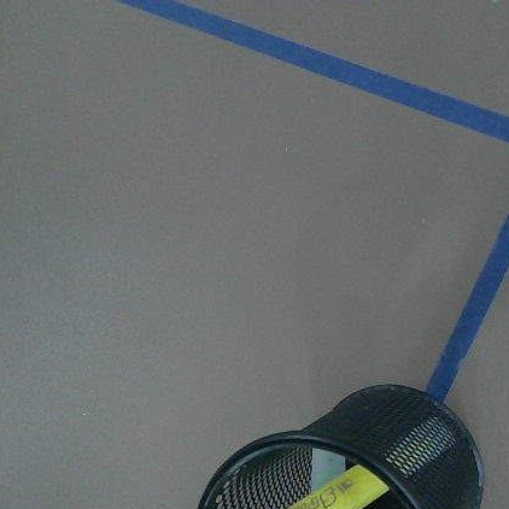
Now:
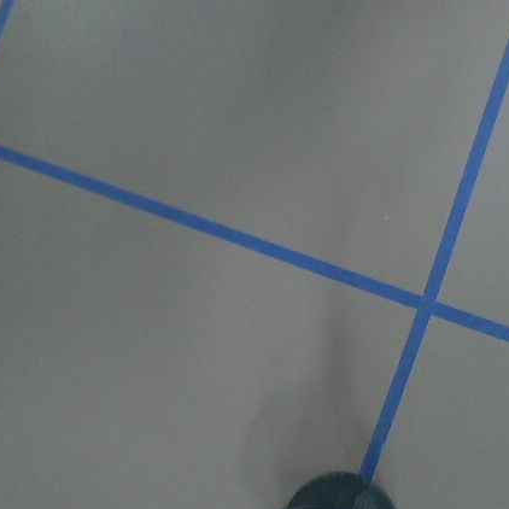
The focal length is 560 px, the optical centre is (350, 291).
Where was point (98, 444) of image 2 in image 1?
[101, 321]
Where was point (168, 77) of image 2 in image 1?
out of view
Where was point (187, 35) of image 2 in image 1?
out of view
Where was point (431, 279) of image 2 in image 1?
out of view
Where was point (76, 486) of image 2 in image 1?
[79, 370]
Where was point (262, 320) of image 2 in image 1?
[299, 166]
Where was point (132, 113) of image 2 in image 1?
out of view
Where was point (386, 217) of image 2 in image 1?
out of view
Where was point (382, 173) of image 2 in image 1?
out of view
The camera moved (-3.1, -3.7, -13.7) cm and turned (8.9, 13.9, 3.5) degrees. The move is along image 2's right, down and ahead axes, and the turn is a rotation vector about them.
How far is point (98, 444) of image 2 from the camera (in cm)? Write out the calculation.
Same point in image 1: (101, 321)
Lens distortion: small
Corrected for the turn = (101, 321) rotated by (-8.9, -13.9, -3.5) degrees = (-89, 445)
Disparity in x = -89 - 98 = -187 px
Pixels from centre = -89 - 350 = -439 px
Depth = (focal length · move right - pixels from centre · move ahead) / disparity = (560 · (-3.1) - (-439) · (-13.7)) / (-187) = (-1736 - 6014.3) / (-187) = -7750.3 / (-187) = 41.4 cm
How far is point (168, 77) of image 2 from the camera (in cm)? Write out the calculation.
Same point in image 1: out of view, so can't triangulate
Depth by eye ≈ 43.5 cm
